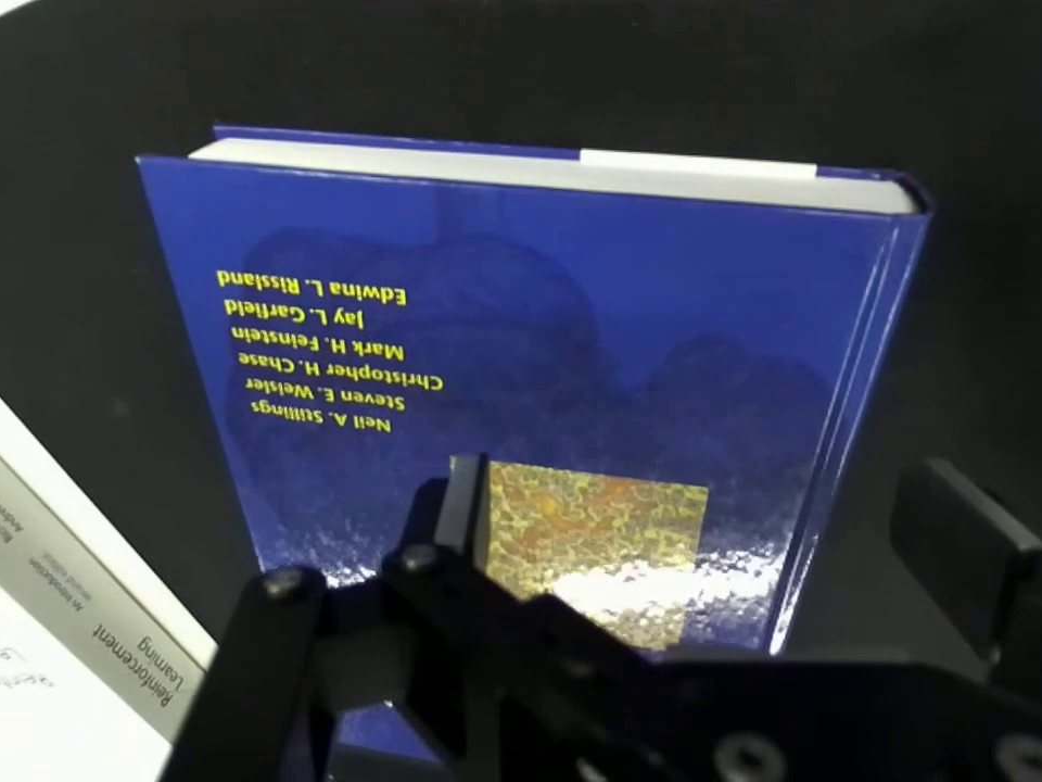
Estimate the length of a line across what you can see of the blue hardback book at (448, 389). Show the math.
Real size ≈ 18.3 cm
Edges: (201, 373), (859, 418)
Size in pixels = √((859 - 201)² + (418 - 373)²) = 660 px
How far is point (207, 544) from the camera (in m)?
0.33
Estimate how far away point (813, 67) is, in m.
0.17
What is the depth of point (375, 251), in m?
0.18
